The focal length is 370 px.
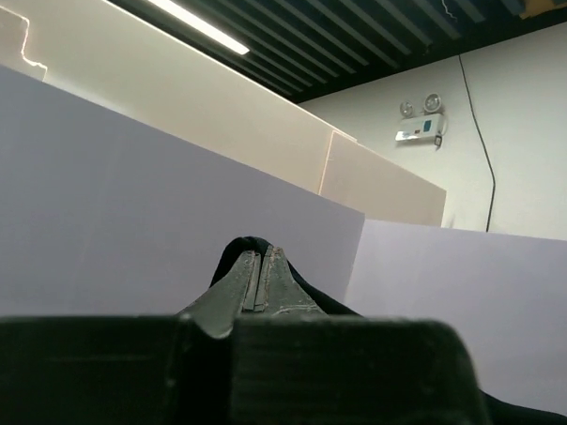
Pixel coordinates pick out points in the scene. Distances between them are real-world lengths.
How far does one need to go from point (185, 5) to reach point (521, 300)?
7.626 feet

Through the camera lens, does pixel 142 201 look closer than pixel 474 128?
Yes

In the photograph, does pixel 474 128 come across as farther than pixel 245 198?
Yes

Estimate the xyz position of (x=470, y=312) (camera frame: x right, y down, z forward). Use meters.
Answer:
(0.468, 0.251, 0.921)

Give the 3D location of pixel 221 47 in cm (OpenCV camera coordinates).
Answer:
(-43.8, -115.8, 256.7)

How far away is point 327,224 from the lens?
117.3cm

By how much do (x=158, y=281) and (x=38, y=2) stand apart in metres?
0.674

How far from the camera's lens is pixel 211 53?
104.43 inches

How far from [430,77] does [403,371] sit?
2366 mm

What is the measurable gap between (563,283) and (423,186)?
2.759ft

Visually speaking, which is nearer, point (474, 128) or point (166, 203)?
point (166, 203)

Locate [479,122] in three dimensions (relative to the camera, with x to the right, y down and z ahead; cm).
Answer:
(95.8, -44.1, 180.4)

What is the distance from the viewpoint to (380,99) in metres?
2.363

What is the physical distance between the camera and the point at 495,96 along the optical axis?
1782 millimetres

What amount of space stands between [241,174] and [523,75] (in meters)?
1.510

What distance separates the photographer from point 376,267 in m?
1.179

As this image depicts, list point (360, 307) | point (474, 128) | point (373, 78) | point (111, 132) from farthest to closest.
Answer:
point (373, 78) → point (474, 128) → point (360, 307) → point (111, 132)

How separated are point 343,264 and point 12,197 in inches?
36.03

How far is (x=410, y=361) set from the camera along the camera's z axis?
3.2 cm

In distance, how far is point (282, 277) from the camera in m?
0.106

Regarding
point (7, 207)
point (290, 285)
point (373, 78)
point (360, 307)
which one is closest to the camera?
point (290, 285)

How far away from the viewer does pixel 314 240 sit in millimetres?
1148

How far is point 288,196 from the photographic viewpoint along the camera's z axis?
3.566 feet
